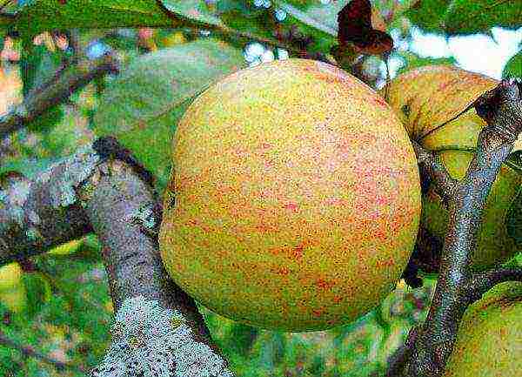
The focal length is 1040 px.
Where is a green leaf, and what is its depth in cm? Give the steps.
Location: (160, 97)
Edges: (118, 138), (219, 41)
Span in the image = √((219 − 118)² + (138 − 41)²) = 140 px
Actual span ≈ 4.9 cm
Depth = focal length × actual span ÷ span in the image = 1040 × 4.9 ÷ 140 = 36.4 cm
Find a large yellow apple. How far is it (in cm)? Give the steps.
Location: (291, 198)
Edges: (264, 326), (317, 62)
Span in the image = √((317 − 264)² + (326 − 62)²) = 269 px
Actual span ≈ 7.7 cm
Depth = focal length × actual span ÷ span in the image = 1040 × 7.7 ÷ 269 = 29.8 cm
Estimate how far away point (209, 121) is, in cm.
30.3
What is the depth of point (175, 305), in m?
0.306
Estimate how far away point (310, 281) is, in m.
0.292
